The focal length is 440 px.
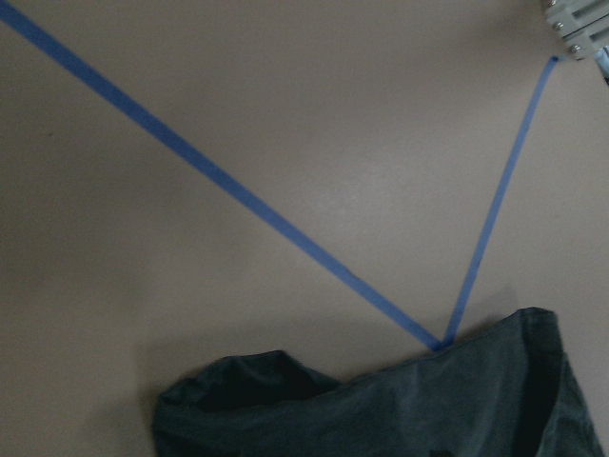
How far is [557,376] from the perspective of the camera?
366 mm

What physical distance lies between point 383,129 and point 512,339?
19.7 cm

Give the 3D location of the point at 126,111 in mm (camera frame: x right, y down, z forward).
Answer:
(-99, -66, 245)

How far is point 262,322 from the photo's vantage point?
0.26 metres

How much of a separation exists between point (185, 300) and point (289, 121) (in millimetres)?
135

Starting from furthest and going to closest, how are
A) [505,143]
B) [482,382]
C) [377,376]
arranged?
[505,143], [482,382], [377,376]

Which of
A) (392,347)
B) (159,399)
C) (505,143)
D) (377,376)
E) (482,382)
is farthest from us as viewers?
(505,143)

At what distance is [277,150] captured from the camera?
0.942ft

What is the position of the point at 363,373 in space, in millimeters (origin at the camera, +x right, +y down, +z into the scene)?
(38, 94, 291)

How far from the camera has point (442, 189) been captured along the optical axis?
1.157 ft

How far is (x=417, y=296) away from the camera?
32.4cm

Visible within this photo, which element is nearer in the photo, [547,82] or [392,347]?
[392,347]

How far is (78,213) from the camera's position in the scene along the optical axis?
22.5 cm

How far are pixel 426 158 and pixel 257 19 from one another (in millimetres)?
163

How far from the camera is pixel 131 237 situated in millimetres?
236

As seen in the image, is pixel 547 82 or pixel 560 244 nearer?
pixel 560 244

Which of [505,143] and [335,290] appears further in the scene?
[505,143]

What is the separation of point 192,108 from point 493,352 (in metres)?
0.28

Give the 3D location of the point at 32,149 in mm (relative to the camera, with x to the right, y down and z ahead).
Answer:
(-135, -41, 220)

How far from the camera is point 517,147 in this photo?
16.09 inches

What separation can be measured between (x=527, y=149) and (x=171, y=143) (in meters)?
0.33

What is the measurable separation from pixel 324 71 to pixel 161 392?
0.765 ft

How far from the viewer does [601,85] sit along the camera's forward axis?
505 millimetres
